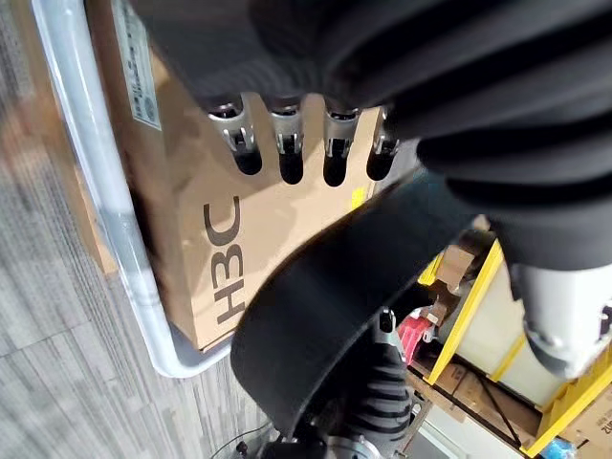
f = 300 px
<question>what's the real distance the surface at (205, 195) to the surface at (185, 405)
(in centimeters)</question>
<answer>124</answer>
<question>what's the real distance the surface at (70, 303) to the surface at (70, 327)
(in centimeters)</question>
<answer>7</answer>
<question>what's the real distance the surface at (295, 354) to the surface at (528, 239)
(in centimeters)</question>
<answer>10</answer>
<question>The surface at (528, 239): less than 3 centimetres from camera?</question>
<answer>No.</answer>
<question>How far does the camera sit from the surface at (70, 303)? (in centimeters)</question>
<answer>73</answer>
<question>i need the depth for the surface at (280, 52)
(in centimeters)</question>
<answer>7</answer>
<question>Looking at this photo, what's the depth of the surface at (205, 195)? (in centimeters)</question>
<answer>26</answer>
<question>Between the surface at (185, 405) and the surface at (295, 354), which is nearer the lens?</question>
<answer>surface at (295, 354)</answer>
